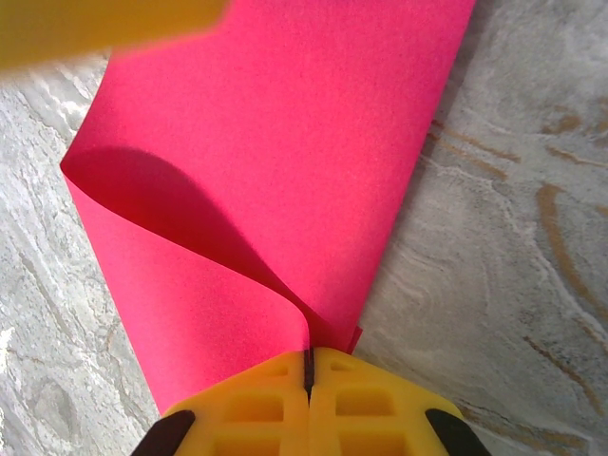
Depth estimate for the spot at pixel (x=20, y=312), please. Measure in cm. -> Close to 16.2cm.
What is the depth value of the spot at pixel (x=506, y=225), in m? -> Roughly 0.070m.
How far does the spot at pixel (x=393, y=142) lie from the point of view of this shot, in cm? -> 7.4cm.
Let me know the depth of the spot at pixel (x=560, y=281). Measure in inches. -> 2.7in.
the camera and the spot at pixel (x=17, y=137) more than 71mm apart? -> Yes.
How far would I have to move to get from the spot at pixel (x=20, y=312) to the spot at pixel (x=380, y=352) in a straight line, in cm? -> About 16.2cm apart.
